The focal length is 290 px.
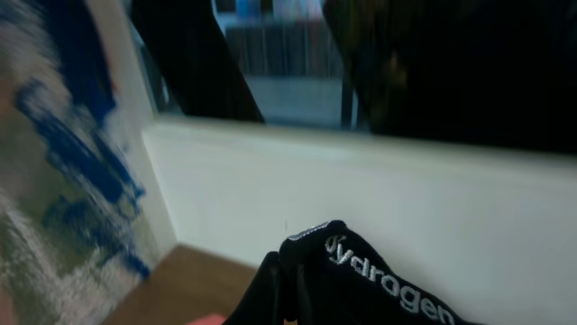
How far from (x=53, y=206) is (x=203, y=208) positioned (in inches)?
11.71

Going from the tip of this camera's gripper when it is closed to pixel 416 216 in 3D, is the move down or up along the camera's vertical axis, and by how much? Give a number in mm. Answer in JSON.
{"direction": "down", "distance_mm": 59}

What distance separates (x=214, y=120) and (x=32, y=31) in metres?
0.323

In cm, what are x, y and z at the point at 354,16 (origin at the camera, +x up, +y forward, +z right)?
(21.6, 43.2, 9.5)

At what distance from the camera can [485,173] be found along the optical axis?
1.420 feet

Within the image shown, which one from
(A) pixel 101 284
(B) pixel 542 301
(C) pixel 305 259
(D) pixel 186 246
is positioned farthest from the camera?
(D) pixel 186 246

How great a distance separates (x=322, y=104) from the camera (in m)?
0.520

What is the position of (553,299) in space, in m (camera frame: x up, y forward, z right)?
(-0.226, 0.481, 0.435)

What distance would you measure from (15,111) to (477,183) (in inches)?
28.58

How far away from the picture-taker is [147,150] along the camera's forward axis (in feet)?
2.302

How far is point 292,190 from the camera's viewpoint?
0.591m

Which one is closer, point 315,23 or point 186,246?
point 315,23

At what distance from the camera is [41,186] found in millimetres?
507

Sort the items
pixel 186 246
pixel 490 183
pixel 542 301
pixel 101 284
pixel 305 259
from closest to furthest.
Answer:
pixel 305 259
pixel 490 183
pixel 542 301
pixel 101 284
pixel 186 246

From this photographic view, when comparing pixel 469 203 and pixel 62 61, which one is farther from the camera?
pixel 62 61

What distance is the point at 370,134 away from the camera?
20.16 inches

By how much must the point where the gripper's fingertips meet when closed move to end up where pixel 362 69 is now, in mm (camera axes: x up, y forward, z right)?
(182, 370, 115)

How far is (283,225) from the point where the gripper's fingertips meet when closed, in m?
0.564

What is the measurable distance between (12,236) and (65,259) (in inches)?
4.27

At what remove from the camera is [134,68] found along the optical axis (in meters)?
0.629

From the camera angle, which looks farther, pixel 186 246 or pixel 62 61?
pixel 186 246

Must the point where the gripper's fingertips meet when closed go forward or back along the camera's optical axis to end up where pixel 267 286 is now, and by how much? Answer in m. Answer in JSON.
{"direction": "back", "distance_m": 0.025}

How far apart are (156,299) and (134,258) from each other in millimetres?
112

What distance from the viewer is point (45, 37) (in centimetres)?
47.2

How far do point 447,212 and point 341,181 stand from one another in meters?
0.183

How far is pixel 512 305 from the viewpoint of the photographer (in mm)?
517

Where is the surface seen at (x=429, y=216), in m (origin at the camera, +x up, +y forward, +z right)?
(-0.092, 0.499, 0.237)
